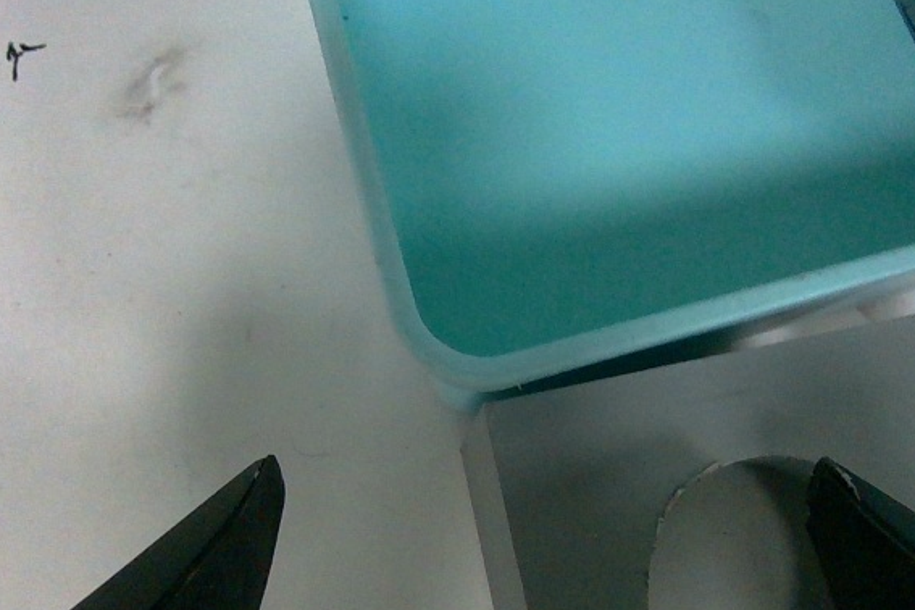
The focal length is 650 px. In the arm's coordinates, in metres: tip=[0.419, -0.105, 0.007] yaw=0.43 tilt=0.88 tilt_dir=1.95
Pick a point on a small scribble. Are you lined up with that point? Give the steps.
Small scribble: at (20, 49)
Going straight down, the gripper lands at: (518, 474)
Offset right in the picture ≈ -0.159 m
Offset up in the picture ≈ 0.147 m
Picture right, in the arm's axes = (cos(yaw), sin(yaw)) = (cos(0.43), sin(0.43)) = (0.909, 0.417)
Picture up, in the arm's axes = (-sin(yaw), cos(yaw)) = (-0.417, 0.909)
Move = offset right × picture right + offset up × picture up = -0.159 × (0.909, 0.417) + 0.147 × (-0.417, 0.909) = (-0.206, 0.067) m
Goal = tip + move = (0.419, -0.105) + (-0.206, 0.067) = (0.213, -0.038) m
Distance to move = √((-0.206)² + 0.067²) = 0.217 m
Lined up (within 0.02 m)? 0.217 ≥ 0.02, so no
